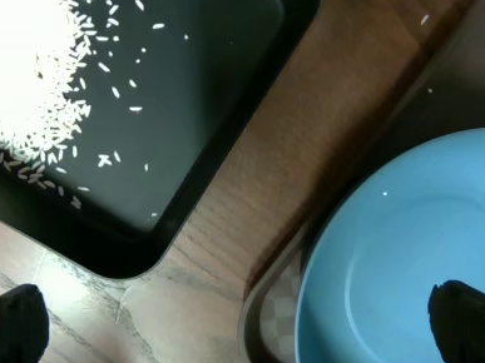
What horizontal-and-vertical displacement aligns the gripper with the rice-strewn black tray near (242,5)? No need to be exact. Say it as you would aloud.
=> right by zero centimetres, up by five centimetres
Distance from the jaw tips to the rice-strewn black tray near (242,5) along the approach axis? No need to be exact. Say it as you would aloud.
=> seventeen centimetres
